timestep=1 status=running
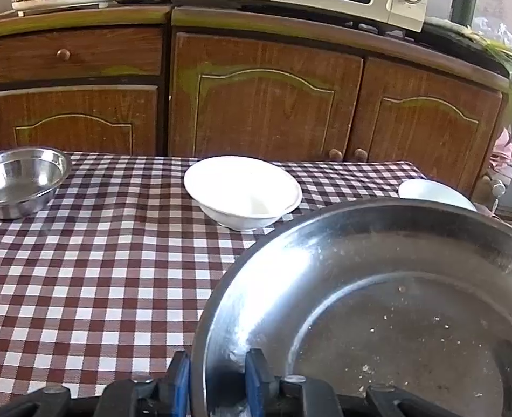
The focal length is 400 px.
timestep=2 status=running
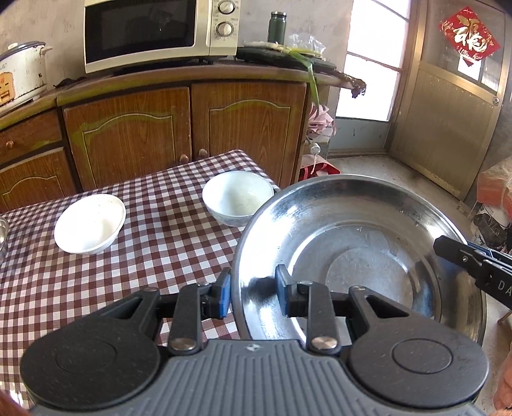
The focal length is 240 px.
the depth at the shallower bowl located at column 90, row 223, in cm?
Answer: About 39.4 cm.
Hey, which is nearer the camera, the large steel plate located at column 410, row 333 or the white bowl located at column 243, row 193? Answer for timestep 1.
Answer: The large steel plate.
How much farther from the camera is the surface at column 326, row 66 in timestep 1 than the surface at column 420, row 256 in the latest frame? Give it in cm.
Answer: 59.3 cm.
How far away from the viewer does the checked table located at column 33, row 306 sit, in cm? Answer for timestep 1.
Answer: About 35.8 cm.
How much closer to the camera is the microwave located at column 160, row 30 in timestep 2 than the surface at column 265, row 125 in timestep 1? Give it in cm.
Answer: 34.1 cm.
